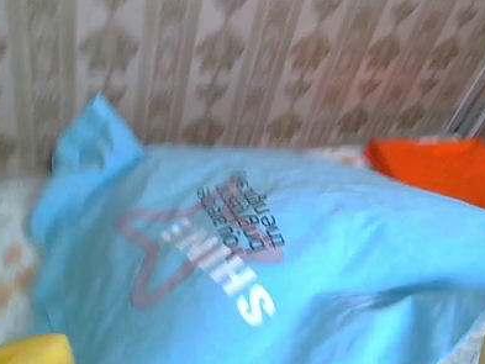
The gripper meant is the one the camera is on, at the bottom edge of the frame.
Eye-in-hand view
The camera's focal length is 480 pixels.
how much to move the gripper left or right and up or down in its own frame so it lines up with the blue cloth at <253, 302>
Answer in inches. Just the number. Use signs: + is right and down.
(-0.6, 7.9)
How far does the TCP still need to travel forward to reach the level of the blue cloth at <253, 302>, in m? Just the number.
0.250
